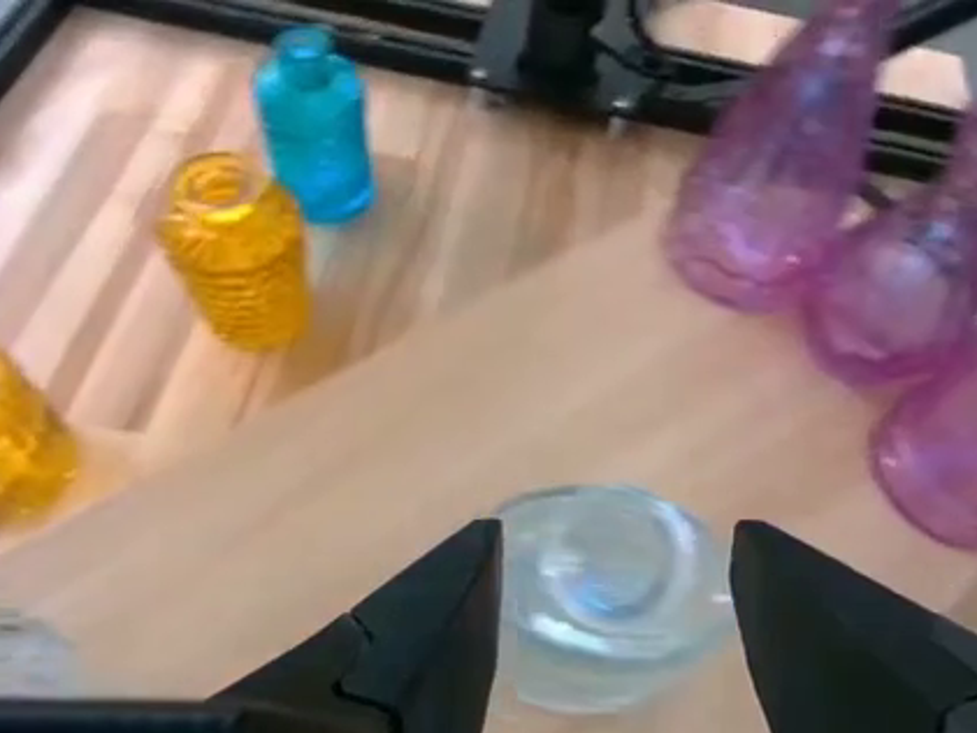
Estimate the distance that separates the yellow vase at (233, 235) and the pink vase at (773, 177). Give it in cm. Leave out the unit.
=> 25.7
I'm about to grab the yellow vase at (233, 235). How wide is it? Give it in cm. Leave out the unit.
=> 6.6
how long the yellow vase at (233, 235) in real life
Give it in cm. Leave out the unit.
=> 10.9
